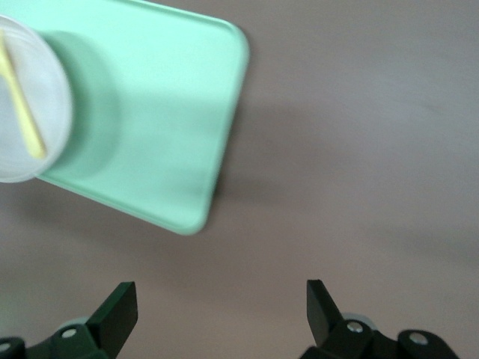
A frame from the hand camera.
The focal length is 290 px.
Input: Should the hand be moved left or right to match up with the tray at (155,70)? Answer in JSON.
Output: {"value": "left"}
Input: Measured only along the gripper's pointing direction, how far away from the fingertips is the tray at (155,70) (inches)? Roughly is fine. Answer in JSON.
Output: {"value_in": 8}
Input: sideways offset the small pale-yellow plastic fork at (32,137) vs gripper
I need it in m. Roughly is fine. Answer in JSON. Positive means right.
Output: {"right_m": -0.26}
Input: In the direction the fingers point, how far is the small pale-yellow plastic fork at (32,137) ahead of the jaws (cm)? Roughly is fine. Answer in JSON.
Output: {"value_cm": 22}
